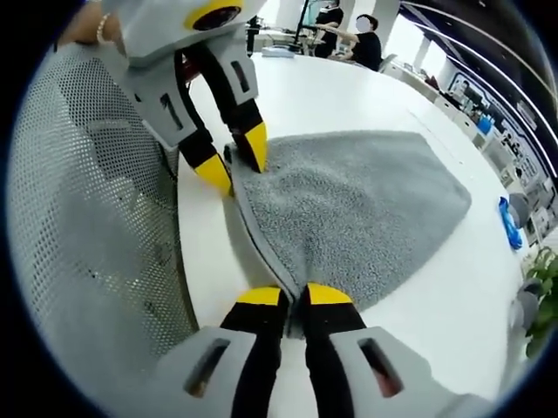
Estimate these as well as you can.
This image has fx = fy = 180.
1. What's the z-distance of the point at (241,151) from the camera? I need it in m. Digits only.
0.162
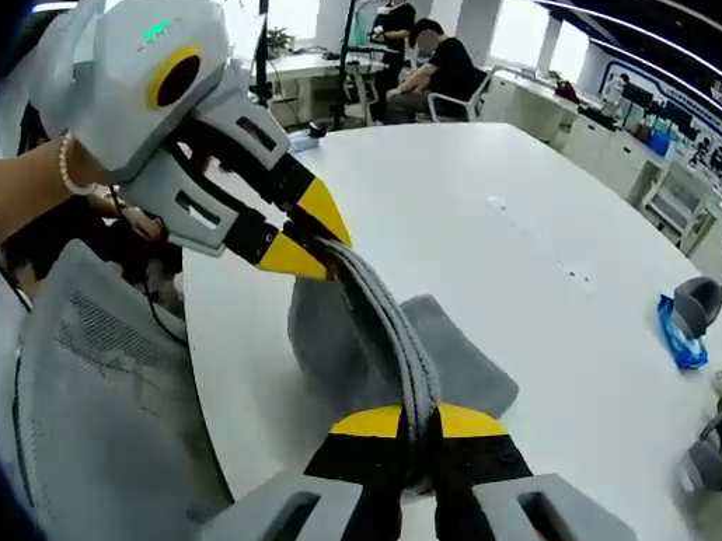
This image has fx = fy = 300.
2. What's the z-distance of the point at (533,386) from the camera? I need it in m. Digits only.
0.292
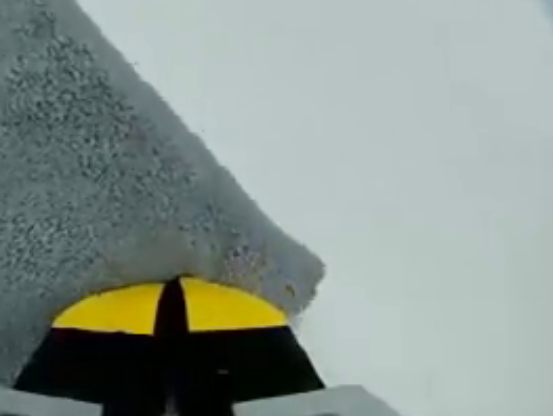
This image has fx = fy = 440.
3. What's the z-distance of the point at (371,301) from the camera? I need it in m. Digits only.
0.158
